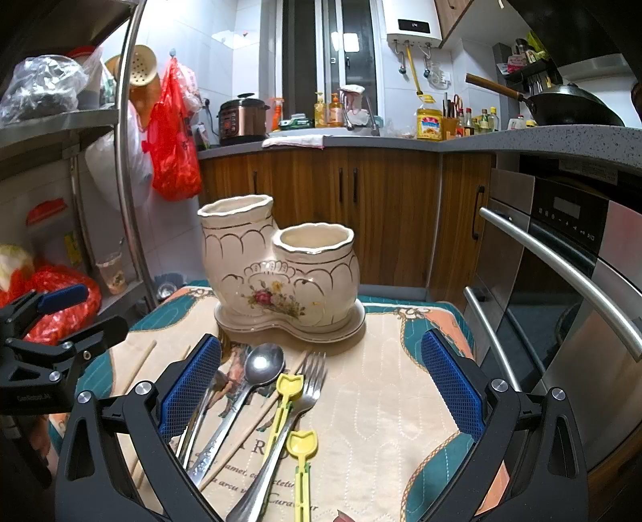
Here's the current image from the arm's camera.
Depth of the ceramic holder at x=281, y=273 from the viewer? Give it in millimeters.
233 mm
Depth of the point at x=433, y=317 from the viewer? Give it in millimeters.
297 mm
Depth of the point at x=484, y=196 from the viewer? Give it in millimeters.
523 mm
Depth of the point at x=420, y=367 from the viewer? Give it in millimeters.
225 mm
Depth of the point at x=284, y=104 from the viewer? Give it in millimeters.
1516 mm
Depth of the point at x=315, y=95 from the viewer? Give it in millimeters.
1454 mm
